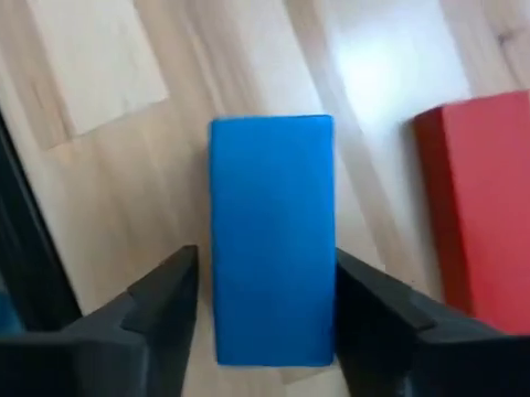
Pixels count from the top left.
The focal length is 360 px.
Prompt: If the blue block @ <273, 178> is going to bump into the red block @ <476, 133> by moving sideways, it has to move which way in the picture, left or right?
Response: right

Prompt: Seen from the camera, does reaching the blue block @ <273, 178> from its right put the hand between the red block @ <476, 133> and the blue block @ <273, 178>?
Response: yes

